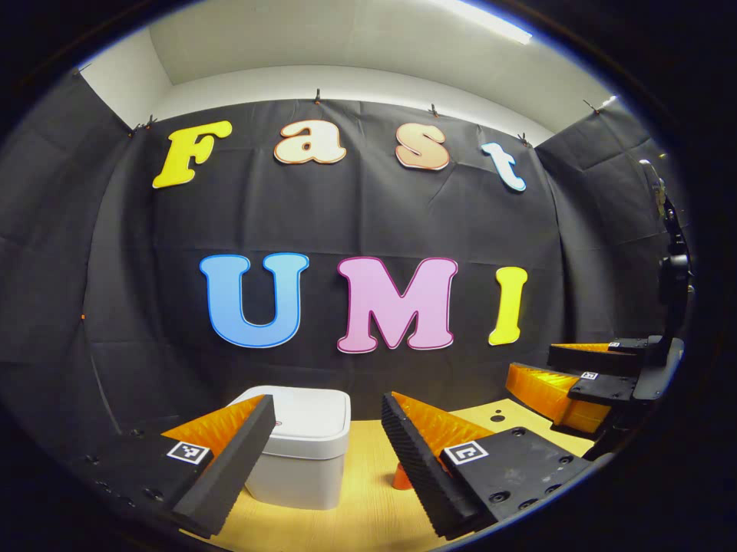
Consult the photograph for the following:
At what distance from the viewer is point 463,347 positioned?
28.63 inches

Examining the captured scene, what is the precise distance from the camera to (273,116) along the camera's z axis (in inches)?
26.80

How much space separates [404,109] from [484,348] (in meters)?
1.055

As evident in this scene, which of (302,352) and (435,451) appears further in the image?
(302,352)

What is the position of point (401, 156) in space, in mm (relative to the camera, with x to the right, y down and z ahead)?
(128, -457, 739)

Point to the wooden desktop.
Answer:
(361, 506)

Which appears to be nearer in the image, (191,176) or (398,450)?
(398,450)

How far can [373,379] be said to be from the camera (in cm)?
69.2

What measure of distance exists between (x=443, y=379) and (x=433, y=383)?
0.120 feet

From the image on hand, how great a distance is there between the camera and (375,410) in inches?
27.34

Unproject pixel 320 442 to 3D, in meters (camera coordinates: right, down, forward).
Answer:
(-0.052, 0.246, 0.244)

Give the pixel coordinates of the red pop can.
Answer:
(400, 480)

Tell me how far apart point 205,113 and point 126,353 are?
1089mm

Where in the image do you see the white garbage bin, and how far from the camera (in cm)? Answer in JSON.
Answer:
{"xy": [309, 454], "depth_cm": 23.9}

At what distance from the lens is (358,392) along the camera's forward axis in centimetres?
68.7

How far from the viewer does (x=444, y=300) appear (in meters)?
0.715

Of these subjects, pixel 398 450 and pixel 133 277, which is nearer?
pixel 398 450

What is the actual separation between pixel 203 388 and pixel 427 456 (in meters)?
0.849

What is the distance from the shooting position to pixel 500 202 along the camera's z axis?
769 millimetres

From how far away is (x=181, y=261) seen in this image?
589mm
